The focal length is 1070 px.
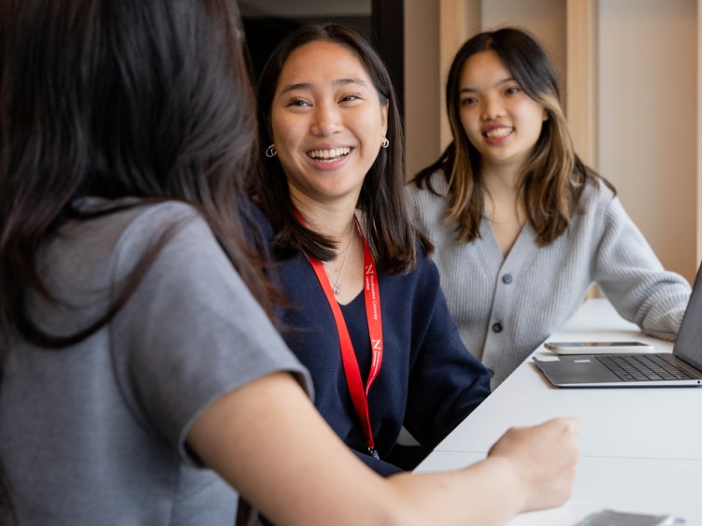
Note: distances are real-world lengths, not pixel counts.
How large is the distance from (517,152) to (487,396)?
95cm

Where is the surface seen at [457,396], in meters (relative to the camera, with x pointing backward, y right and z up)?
(-2.05, 0.20, -0.26)

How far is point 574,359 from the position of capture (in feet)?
7.30

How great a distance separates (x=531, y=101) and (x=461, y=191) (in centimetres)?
30

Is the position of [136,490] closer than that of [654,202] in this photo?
Yes

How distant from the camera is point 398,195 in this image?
7.15 feet

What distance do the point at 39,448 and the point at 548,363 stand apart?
1.41 metres

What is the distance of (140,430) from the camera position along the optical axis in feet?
3.09

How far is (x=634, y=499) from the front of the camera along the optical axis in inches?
49.1

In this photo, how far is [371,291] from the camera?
1.99 meters

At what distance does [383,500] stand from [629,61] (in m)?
3.32

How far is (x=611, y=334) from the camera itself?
8.50 feet

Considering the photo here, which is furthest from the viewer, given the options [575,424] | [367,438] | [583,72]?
[583,72]

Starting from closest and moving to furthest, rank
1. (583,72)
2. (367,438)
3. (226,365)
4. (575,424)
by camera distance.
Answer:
(226,365) → (575,424) → (367,438) → (583,72)

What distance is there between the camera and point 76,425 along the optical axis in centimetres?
92

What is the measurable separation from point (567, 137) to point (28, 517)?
2150 millimetres

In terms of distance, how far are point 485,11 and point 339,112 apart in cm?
217

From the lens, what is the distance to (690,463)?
1400 millimetres

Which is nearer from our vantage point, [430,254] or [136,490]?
[136,490]

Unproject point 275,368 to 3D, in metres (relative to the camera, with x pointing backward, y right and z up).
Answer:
(-0.89, -0.06, -0.09)

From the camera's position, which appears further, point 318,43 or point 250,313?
point 318,43

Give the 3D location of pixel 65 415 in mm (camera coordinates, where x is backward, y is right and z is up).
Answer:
(-918, -238, -127)

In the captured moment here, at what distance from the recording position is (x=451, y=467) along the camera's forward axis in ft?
4.69
